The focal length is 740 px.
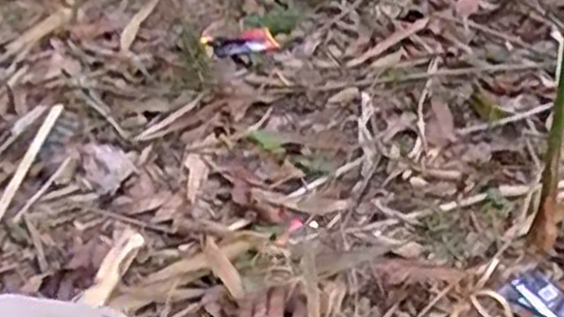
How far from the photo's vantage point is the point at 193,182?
3.140 ft

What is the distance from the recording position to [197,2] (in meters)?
1.358

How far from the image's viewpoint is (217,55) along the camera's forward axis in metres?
1.173

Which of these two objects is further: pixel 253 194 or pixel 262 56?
pixel 262 56

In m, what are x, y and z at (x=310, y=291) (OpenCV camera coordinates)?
(0.028, 0.133, 0.747)

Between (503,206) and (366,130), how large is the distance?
0.224 metres

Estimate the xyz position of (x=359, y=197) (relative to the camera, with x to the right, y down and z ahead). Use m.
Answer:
(0.097, 0.048, 0.929)

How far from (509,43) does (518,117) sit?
18.6cm

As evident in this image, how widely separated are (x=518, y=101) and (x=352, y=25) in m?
0.310

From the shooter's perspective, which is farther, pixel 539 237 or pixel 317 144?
pixel 317 144

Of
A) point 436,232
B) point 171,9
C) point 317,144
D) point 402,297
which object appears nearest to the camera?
point 402,297

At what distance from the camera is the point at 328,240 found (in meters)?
0.846

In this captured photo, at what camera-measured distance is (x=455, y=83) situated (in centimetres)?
109.9

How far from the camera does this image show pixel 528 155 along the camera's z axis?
3.179ft

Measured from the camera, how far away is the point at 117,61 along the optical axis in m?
1.196

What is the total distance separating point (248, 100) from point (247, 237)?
30.9 cm

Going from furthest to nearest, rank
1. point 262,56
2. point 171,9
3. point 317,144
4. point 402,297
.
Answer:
point 171,9, point 262,56, point 317,144, point 402,297

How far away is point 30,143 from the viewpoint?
1013 mm

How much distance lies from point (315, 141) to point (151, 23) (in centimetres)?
41.5

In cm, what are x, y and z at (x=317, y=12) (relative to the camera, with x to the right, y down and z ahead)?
(6.1, -25.0, 126.5)

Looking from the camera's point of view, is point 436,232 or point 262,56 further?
point 262,56

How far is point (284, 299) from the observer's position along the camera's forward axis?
763 millimetres

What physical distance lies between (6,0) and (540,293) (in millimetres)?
1052
